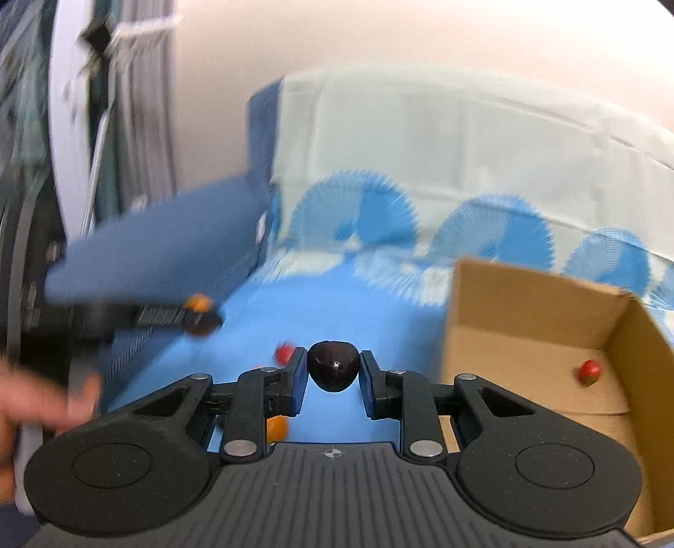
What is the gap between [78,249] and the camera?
323 mm

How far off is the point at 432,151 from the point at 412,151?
0.041 m

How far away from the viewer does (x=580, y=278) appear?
53.5cm

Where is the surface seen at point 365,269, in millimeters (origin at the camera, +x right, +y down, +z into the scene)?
(63, -28, 631)

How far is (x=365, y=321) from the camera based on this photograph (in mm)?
485

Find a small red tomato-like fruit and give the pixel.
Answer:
(284, 352)

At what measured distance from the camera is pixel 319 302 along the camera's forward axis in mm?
526

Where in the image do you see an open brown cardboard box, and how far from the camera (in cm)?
[527, 333], 38.6 cm

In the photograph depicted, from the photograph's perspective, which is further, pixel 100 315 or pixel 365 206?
pixel 365 206

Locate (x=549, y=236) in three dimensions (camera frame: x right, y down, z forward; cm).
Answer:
(44.9, -9.7, 53.8)

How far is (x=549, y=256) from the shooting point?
0.550 metres

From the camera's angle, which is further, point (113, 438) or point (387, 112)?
point (387, 112)

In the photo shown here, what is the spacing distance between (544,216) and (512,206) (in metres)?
0.077

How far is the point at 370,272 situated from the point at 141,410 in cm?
57.0

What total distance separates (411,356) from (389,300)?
13.3cm

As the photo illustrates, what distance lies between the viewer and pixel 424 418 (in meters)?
0.071

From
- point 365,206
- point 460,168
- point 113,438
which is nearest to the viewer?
point 113,438

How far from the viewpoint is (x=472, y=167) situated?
55.1 cm

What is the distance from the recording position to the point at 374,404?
3.81 inches
